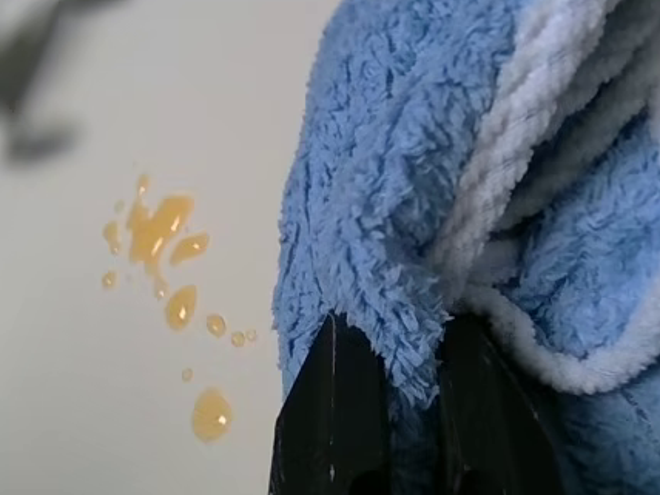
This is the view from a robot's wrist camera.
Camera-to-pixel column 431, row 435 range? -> 3.6 inches.
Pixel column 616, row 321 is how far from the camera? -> 4.1 inches.
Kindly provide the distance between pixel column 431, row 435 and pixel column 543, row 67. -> 2.4 inches.
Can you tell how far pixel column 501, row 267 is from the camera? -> 4.6 inches.
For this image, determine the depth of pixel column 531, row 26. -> 3.8 inches.
